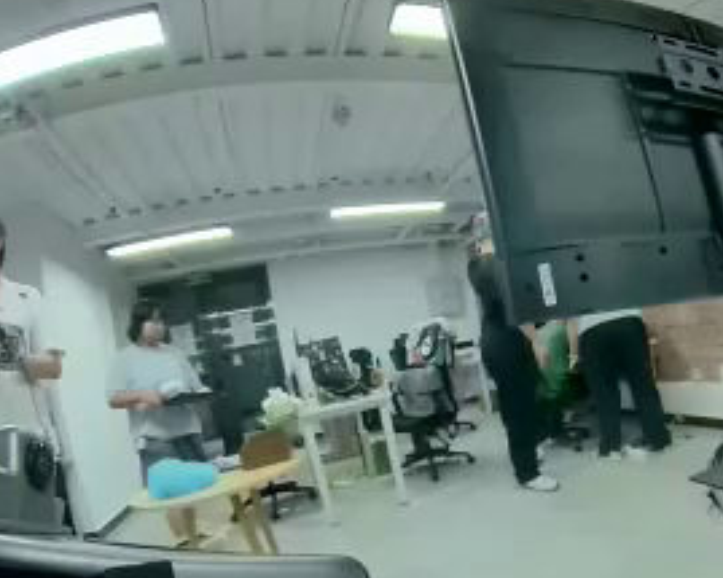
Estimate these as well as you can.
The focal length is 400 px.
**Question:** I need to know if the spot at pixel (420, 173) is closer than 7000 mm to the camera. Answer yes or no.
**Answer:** yes

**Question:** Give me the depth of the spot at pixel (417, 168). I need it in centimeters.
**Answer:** Somewhere near 446.3 cm.

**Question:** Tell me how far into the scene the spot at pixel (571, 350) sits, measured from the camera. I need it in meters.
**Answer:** The depth is 2.939 m.

